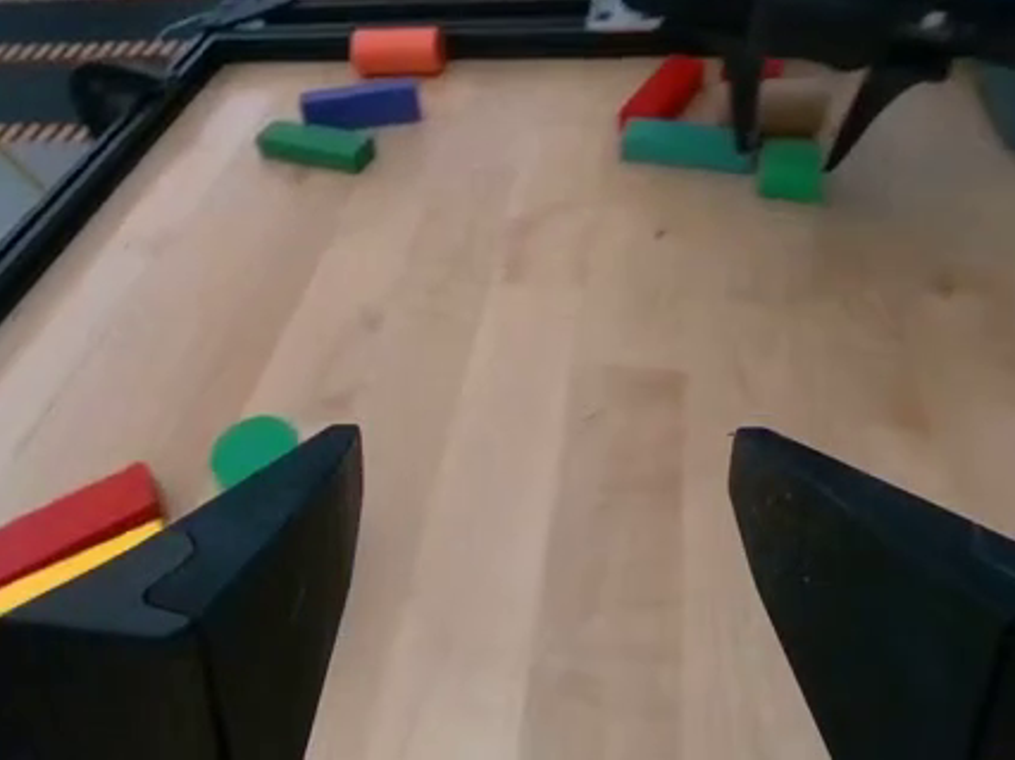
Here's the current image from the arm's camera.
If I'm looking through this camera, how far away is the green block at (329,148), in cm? ~46.1 centimetres
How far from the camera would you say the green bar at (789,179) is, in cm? ~39.8 centimetres
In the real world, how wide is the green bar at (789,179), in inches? ~1.2 inches
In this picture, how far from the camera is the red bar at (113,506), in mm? ~295 millimetres
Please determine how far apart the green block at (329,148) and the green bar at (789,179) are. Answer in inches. ~10.2 inches
